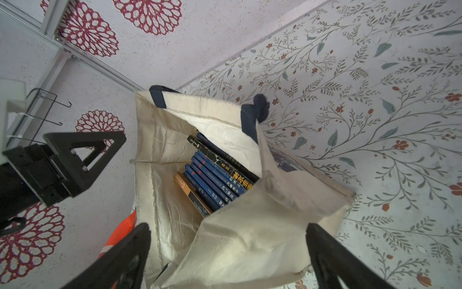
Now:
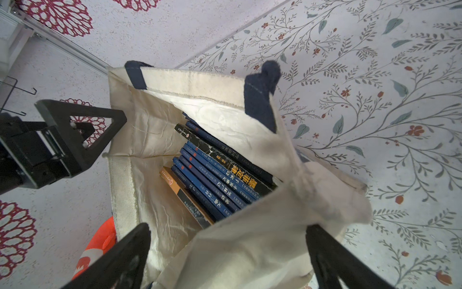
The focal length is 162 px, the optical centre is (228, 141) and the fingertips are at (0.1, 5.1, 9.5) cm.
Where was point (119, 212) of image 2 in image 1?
[141, 208]
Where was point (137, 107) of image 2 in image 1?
[157, 121]
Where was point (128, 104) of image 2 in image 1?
[150, 119]
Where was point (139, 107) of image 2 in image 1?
[159, 121]
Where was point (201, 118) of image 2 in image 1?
[208, 133]
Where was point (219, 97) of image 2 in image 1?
[223, 118]
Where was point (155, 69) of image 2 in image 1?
[174, 94]
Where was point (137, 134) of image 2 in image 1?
[156, 144]
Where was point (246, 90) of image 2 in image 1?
[242, 115]
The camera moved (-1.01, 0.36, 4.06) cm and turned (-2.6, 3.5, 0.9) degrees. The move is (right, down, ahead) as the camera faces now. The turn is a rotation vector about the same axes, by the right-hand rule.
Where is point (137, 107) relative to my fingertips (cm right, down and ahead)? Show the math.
In image 1: (157, 121)
Lens distortion: small
With the camera's turn undone = (157, 121) rotated by (2.6, -3.5, -0.9) degrees = (144, 114)
Parallax in x = 144 - 137 = 7 px, too small to triangulate
Depth by eye: about 25.2 cm
Right of the camera: about -14.4 cm
Down from the camera: about -5.0 cm
From the fingertips = (right, down, depth) - fingertips = (-14.4, -5.0, 25.2) - (0.1, 5.1, 9.5) = (-14.5, -10.1, 15.7) cm
Between the fingers? no
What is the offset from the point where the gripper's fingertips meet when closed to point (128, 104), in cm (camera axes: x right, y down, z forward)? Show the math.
In image 1: (150, 119)
Lens distortion: small
With the camera's turn undone = (150, 119) rotated by (2.6, -3.5, -0.9) degrees = (136, 112)
Parallax in x = 136 - 128 = 8 px, too small to triangulate
Depth by eye: about 24.3 cm
Right of the camera: about -15.1 cm
Down from the camera: about -5.2 cm
From the fingertips = (right, down, depth) - fingertips = (-15.1, -5.2, 24.3) - (0.1, 5.1, 9.5) = (-15.2, -10.3, 14.8) cm
Between the fingers? no
